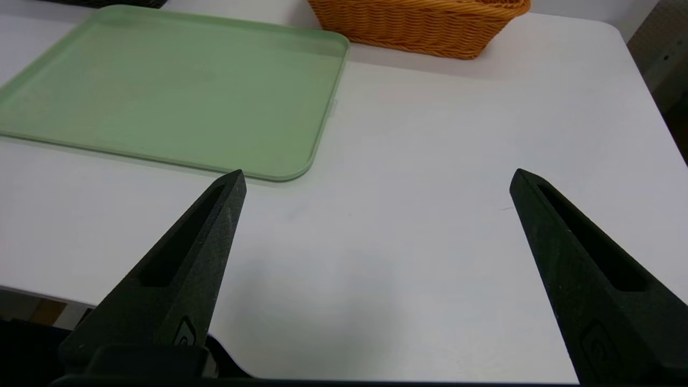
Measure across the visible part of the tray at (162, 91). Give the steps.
Actual span: about 38.5 cm
Opposite edges: (34, 61), (330, 111)
Span in pixels = sqrt((330 - 34)^2 + (111 - 61)^2) = 300 px
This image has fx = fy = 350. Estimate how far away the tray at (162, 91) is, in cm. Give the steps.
Depth = focal length * actual span / span in pixels = 350 * 38.5 / 300 = 44.9 cm
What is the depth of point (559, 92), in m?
0.449
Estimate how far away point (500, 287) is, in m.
0.293
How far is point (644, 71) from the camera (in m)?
0.854
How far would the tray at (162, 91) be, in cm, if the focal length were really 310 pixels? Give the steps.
Depth = focal length * actual span / span in pixels = 310 * 38.5 / 300 = 39.8 cm
